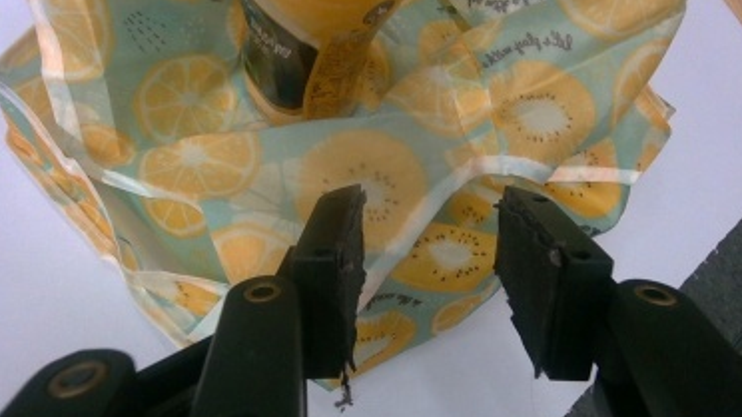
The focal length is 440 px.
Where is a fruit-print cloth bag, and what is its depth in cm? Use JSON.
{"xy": [507, 98], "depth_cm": 17.3}
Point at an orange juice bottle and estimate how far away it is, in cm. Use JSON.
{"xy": [316, 6], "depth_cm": 11.8}
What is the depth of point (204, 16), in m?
0.185
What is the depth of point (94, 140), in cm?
17.8
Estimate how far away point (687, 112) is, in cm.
29.1
